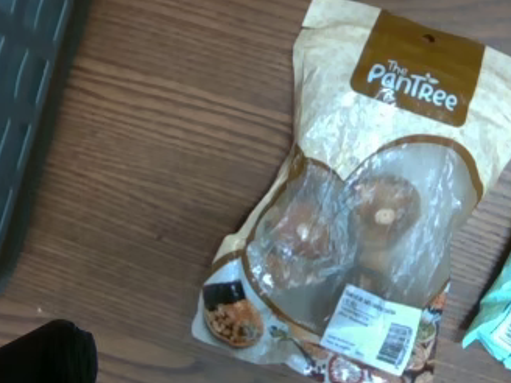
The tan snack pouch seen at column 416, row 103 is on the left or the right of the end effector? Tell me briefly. Right for the tan snack pouch.
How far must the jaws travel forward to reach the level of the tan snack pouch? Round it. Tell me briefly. Roughly 0.20 metres.
